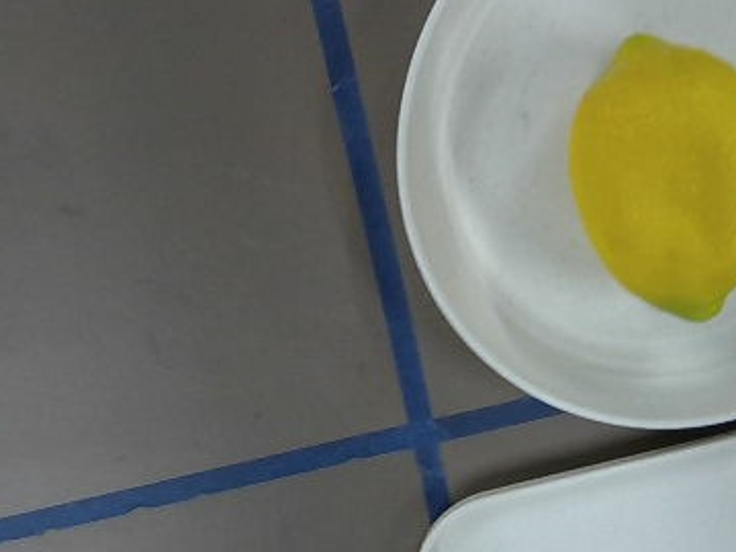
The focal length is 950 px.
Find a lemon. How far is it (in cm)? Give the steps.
Location: (673, 154)
Endpoints: (619, 281), (728, 63)
Size in the image = sqrt((728 - 619)^2 + (281 - 63)^2) = 244 px
Physical size: about 7.5 cm
Depth = focal length * physical size / size in the image = 950 * 7.5 / 244 = 29.2 cm
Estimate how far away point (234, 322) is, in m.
0.361
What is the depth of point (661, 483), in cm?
37.7
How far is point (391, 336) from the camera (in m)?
0.364
